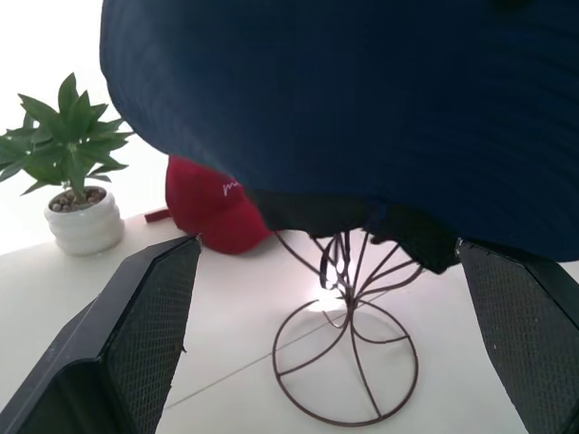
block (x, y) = Can't see any block.
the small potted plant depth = 55.9 cm.
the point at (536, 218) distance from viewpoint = 8.1 cm.
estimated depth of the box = No box in this image.
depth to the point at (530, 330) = 7.2 cm.
